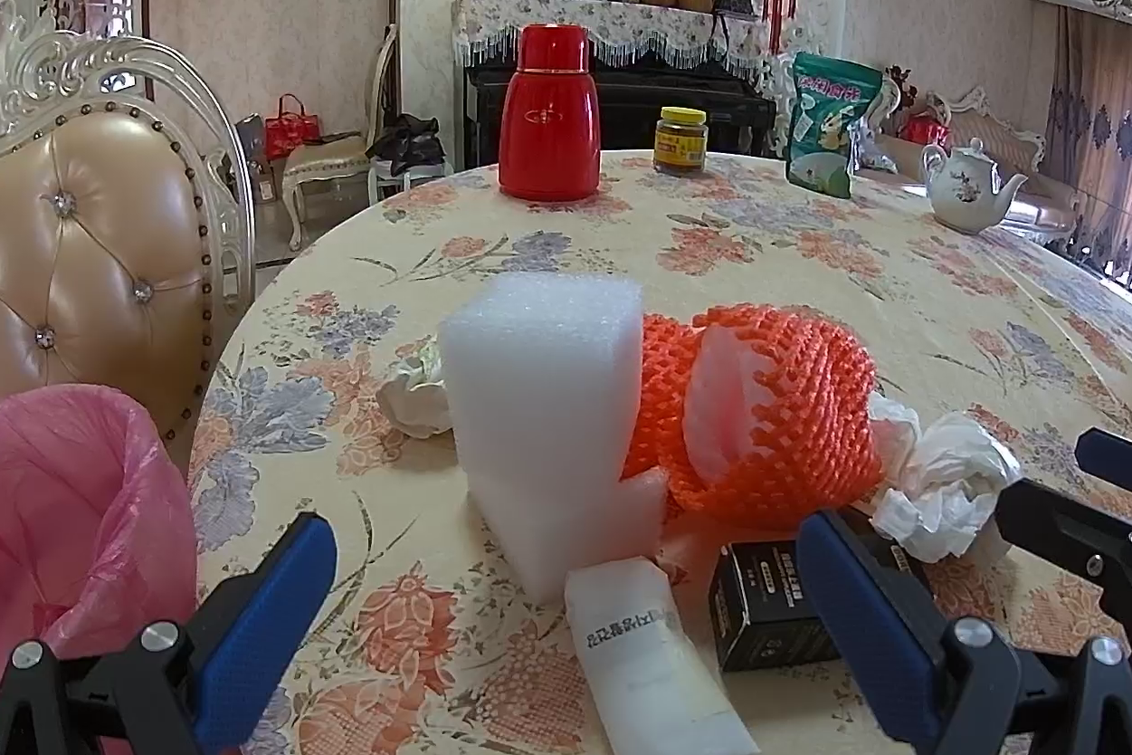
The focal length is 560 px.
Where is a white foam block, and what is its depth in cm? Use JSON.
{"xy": [542, 356], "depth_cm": 17.4}
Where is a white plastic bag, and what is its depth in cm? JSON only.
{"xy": [668, 719], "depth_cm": 14.9}
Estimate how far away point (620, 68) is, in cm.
235.1
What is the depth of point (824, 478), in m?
0.19
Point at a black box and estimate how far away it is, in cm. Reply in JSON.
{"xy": [763, 613], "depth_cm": 17.0}
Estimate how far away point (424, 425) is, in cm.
29.3
